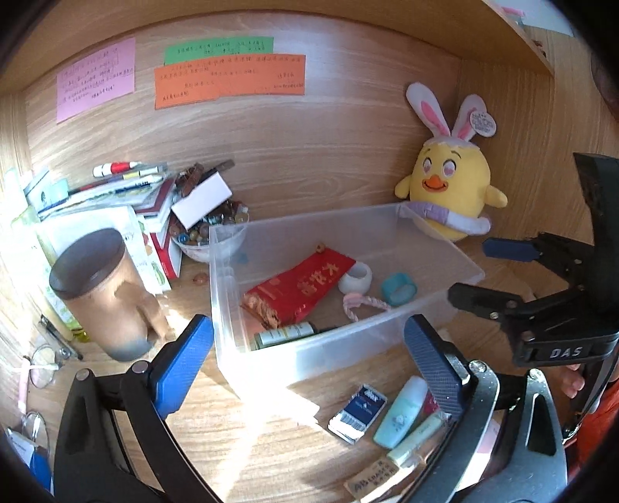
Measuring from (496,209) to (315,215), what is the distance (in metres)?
0.342

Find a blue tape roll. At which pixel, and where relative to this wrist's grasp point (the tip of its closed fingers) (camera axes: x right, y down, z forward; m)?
(399, 288), offset (0.097, 0.007, 0.115)

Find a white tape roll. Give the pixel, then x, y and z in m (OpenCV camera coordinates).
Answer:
(356, 277), at (0.056, 0.032, 0.282)

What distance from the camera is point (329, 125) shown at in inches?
12.95

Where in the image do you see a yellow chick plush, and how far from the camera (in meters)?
(449, 194), 0.311 meters

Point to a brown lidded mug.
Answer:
(105, 294)

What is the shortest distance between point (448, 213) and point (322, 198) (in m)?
0.208

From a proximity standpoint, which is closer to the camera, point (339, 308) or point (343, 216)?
point (339, 308)

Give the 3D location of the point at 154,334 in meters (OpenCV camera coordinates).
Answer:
(-0.151, 0.081, 0.185)

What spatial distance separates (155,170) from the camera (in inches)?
9.27

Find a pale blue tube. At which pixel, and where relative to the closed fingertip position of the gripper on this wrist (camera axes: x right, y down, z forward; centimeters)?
(400, 412), offset (7.5, 9.9, 2.2)

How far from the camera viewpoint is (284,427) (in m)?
0.155

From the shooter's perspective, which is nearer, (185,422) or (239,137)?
(185,422)

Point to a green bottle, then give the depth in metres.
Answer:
(286, 333), 0.181 metres

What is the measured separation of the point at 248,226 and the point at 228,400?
0.180 meters

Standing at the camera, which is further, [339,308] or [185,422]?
[339,308]

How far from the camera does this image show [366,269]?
27.3cm

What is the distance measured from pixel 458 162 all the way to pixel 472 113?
0.122m

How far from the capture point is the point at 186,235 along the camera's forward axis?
0.263 metres

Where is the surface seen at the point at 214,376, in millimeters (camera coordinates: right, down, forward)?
(-89, 117, 187)

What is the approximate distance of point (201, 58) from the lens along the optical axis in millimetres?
209

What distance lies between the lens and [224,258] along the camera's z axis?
271mm

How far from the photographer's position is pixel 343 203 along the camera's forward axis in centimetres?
42.1
